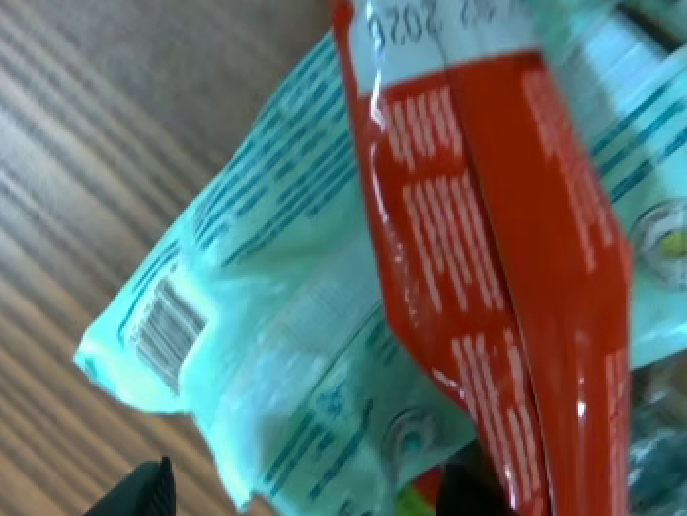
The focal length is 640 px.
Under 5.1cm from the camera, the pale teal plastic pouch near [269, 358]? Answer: No
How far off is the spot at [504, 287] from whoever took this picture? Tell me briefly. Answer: Looks like 8.0cm.
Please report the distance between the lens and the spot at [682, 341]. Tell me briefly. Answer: About 9.2cm.
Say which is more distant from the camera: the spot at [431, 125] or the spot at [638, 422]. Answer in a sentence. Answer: It's the spot at [638, 422].
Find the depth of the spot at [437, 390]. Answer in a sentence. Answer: It's 9.3cm away.
